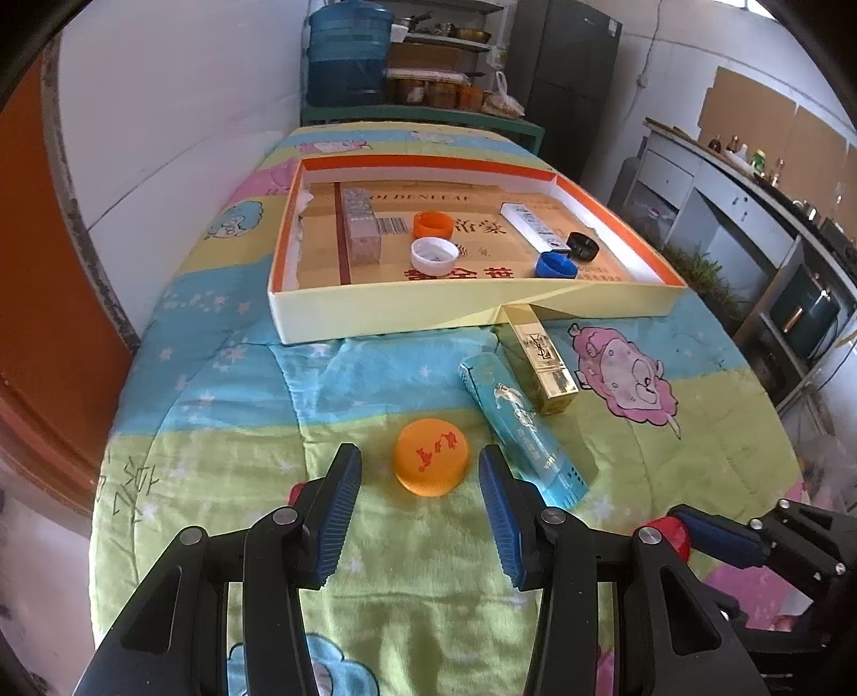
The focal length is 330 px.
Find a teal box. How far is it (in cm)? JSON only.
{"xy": [519, 425], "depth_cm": 13.4}
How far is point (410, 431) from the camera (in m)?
0.127
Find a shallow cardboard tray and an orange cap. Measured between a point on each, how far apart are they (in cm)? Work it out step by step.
Shallow cardboard tray: pixel (386, 318), depth: about 15.9 cm
Orange cap: pixel (431, 455), depth: about 12.1 cm
Offset across the image: about 6.1 cm
Depth offset = 15.9 - 12.1 = 3.8 cm
Total distance = sqrt(offset across the image^2 + depth offset^2) = sqrt(6.1^2 + 3.8^2) = 7.2 cm
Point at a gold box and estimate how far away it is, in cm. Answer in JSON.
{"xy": [541, 364], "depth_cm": 14.9}
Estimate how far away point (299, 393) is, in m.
0.142
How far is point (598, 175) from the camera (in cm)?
183.1
